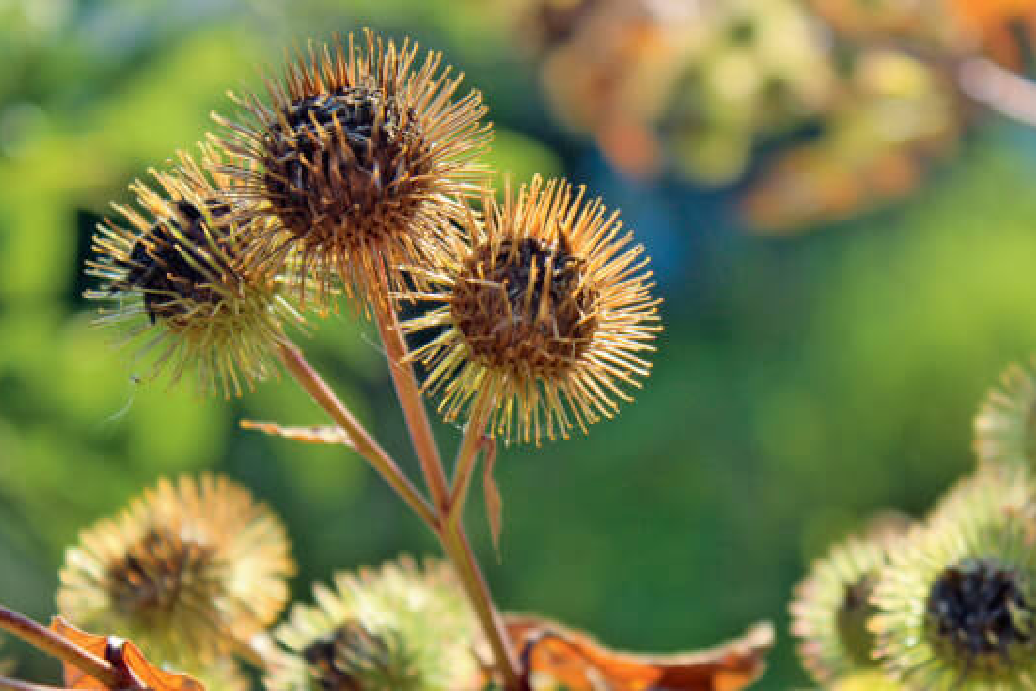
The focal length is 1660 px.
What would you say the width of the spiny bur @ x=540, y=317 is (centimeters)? I'd say 2.8 cm.
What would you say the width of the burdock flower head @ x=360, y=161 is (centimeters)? I'd say 2.8 cm.
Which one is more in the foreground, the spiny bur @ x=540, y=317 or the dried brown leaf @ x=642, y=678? That's the spiny bur.
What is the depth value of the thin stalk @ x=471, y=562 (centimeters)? Somewhere near 19.0 cm.
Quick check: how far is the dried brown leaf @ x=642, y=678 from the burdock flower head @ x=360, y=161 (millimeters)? Roughly 76 mm.
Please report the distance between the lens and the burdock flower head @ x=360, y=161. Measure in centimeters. 17.9 cm.
